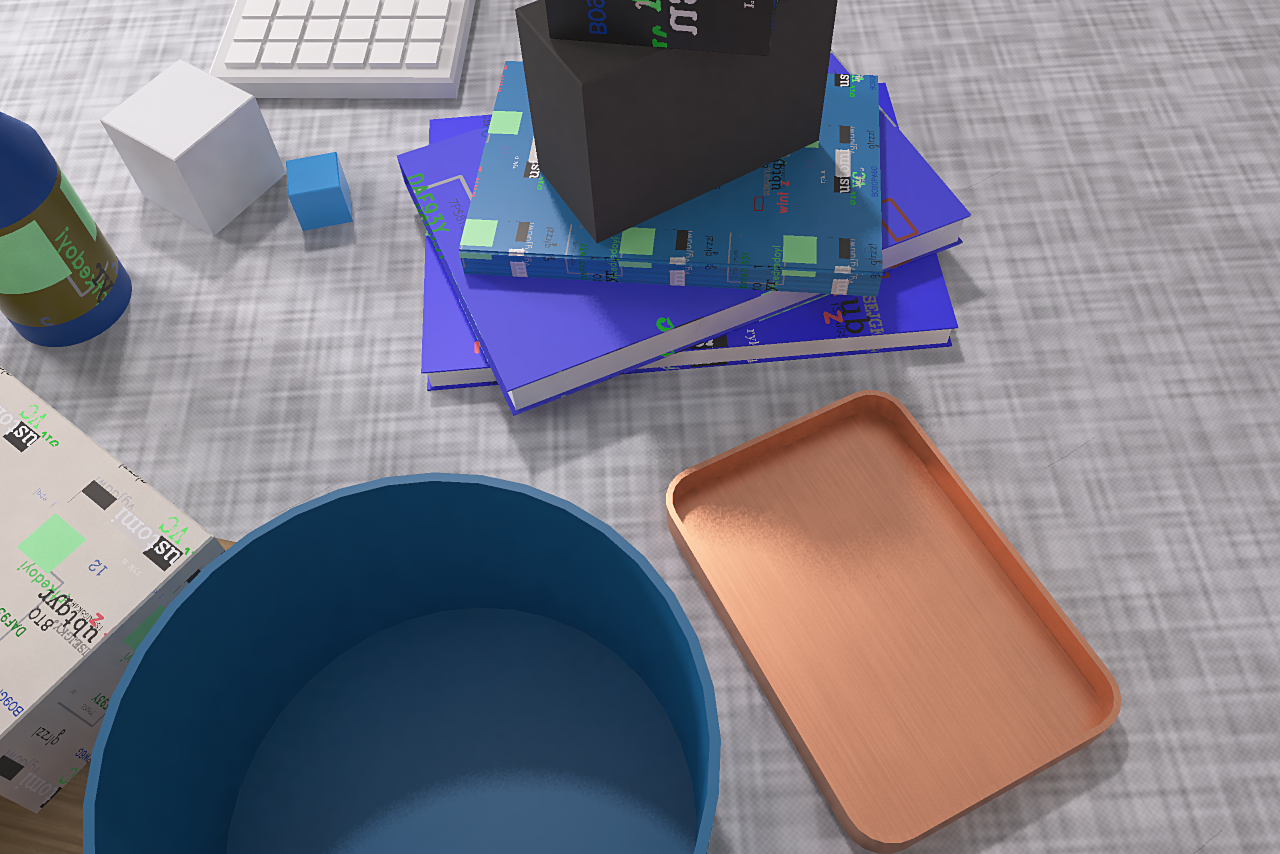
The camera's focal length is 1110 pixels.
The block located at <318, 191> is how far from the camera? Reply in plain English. Measured from the camera, the block located at <318, 191> is 514 mm away.
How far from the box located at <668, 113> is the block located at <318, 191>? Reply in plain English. The actual distance between the block located at <318, 191> and the box located at <668, 113> is close to 184 mm.
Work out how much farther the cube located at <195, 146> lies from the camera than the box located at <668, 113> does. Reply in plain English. The depth of the cube located at <195, 146> exceeds that of the box located at <668, 113> by 73 mm.
